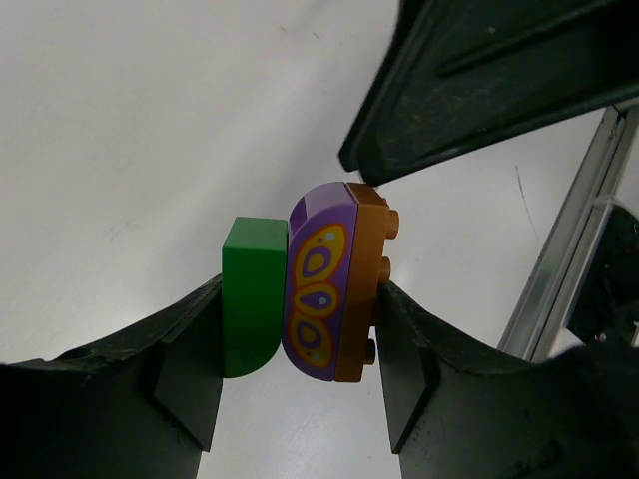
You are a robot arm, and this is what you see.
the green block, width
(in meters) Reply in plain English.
Edge to edge, the green block spans 0.018 m.
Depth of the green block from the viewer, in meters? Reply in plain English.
The picture puts the green block at a depth of 0.117 m.
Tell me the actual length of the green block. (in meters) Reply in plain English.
A ruler laid along the green block would read about 0.051 m.
